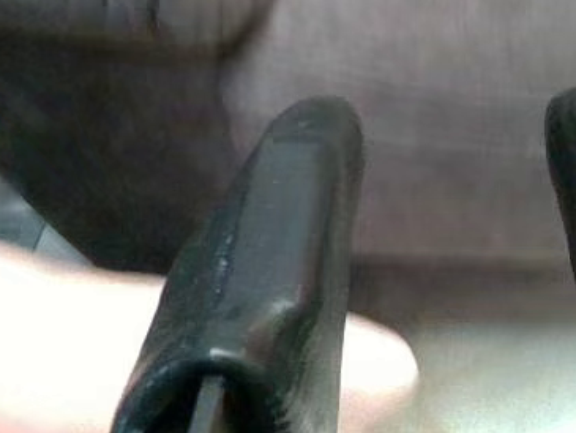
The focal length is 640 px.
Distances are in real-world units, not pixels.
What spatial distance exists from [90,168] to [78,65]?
4.06 inches

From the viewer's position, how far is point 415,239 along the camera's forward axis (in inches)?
16.70

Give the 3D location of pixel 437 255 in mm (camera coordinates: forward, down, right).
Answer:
(444, 27, 105)

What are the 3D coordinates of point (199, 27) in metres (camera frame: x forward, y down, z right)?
(0.329, -0.097, -0.045)

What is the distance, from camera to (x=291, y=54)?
36.2 cm

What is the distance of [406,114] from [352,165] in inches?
11.31

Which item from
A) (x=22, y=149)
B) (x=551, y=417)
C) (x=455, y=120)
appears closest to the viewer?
(x=455, y=120)

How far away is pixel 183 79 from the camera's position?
389 mm

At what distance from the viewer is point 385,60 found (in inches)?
13.75

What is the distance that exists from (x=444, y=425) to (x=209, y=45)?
0.452 meters

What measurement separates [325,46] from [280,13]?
3.5 centimetres

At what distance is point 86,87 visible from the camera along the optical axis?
40.6 centimetres

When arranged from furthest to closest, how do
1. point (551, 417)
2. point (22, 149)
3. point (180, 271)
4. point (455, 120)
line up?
point (551, 417), point (22, 149), point (455, 120), point (180, 271)

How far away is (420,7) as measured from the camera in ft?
1.137

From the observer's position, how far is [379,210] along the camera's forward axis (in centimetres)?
40.5

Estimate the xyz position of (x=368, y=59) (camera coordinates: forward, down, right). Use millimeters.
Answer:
(352, -88, 45)

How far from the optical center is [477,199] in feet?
1.259

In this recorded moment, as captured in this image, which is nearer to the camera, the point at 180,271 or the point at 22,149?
the point at 180,271

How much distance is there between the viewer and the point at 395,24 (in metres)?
0.349

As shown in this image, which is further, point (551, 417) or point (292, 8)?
point (551, 417)

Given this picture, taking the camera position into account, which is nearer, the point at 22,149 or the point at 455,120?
the point at 455,120

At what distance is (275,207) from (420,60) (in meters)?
0.302

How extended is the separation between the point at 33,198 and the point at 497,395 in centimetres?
45.9
